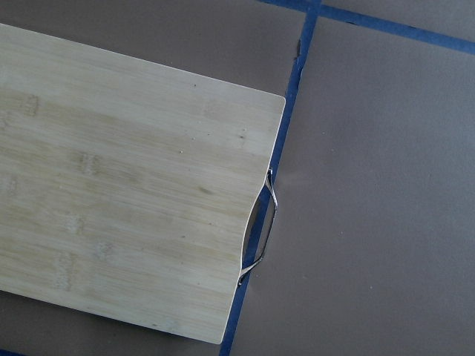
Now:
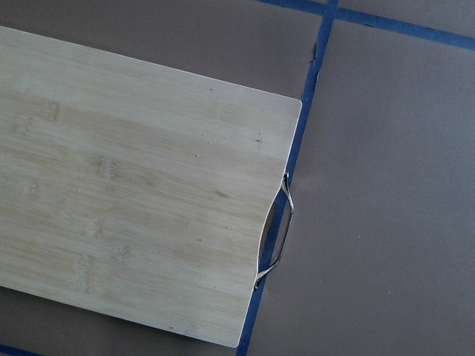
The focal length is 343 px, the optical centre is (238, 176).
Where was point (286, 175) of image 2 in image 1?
[269, 172]
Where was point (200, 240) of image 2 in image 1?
[184, 237]
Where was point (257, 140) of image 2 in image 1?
[241, 136]
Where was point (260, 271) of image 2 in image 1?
[243, 268]
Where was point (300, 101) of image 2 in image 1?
[283, 98]
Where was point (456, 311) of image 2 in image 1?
[436, 305]
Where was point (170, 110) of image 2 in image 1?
[153, 106]
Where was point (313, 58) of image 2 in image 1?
[297, 55]
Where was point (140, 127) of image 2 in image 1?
[123, 123]
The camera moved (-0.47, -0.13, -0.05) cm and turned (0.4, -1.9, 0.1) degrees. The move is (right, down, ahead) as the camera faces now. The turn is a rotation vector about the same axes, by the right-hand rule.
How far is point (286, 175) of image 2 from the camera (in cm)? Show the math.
Same point in image 1: (269, 172)
Lens distortion: small
Without the rotation = (269, 172) rotated by (-0.4, 1.9, -0.1) degrees = (280, 174)
Parallax in x = 280 − 286 = -6 px, too small to triangulate
Estimated depth ≈ 32.5 cm
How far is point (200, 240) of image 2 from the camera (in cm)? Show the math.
Same point in image 1: (184, 237)
Lens distortion: small
Without the rotation = (184, 237) rotated by (-0.4, 1.9, -0.1) degrees = (196, 239)
Parallax in x = 196 − 200 = -4 px, too small to triangulate
Estimated depth ≈ 32.6 cm
